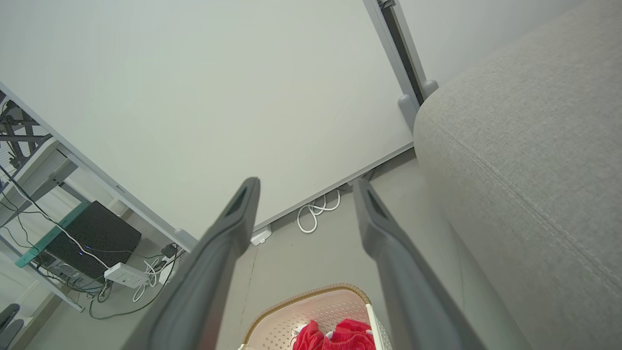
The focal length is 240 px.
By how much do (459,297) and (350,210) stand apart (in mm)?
415

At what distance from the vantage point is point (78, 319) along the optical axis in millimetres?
1417

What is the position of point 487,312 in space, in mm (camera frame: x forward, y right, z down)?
(418, 331, 257)

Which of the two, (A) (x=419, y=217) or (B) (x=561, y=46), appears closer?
(B) (x=561, y=46)

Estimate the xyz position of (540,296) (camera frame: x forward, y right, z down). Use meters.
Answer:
(0.194, 0.204, 0.108)

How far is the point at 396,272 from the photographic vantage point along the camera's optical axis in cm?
6.6

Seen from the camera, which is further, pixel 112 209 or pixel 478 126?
pixel 112 209

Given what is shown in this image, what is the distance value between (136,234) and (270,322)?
80.96 inches

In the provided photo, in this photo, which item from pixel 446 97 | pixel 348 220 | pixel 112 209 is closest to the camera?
pixel 446 97

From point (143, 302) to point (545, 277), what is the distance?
1.505 meters

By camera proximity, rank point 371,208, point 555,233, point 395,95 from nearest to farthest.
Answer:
point 371,208 < point 555,233 < point 395,95

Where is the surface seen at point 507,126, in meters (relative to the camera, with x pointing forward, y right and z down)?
(0.257, 0.223, -0.053)

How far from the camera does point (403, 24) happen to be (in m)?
0.598

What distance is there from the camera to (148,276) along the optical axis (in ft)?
4.133

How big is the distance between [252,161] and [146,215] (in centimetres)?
49.2

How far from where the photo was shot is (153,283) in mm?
1224

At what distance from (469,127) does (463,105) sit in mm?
52

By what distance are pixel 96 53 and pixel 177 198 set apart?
49.0 cm

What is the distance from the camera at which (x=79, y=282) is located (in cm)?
154.3

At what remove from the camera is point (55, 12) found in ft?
1.768

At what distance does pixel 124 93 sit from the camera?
652 mm

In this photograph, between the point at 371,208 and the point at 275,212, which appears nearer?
the point at 371,208

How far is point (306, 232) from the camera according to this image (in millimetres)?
864
